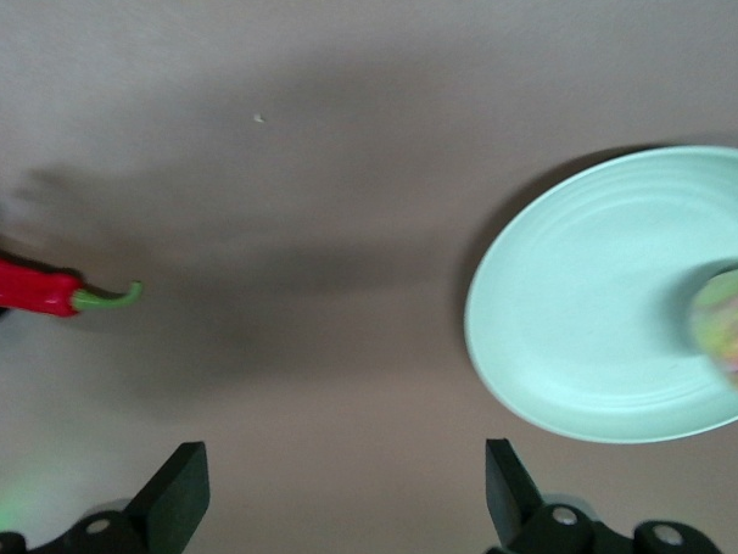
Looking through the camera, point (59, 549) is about 10.2 cm away.
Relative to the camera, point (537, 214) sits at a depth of 28.7 cm.
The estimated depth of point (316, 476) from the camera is 46.3 cm.
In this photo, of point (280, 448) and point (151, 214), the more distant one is point (280, 448).
